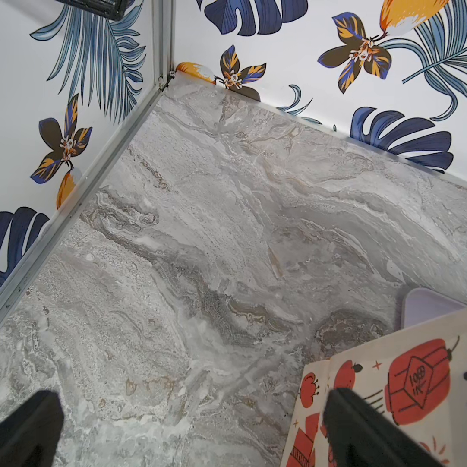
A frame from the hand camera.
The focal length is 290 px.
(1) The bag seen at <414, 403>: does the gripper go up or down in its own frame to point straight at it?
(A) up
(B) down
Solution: (B)
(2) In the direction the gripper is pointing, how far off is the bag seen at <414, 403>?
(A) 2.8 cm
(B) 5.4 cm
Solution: (B)
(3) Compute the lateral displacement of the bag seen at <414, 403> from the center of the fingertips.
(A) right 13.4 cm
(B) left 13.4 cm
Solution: (A)
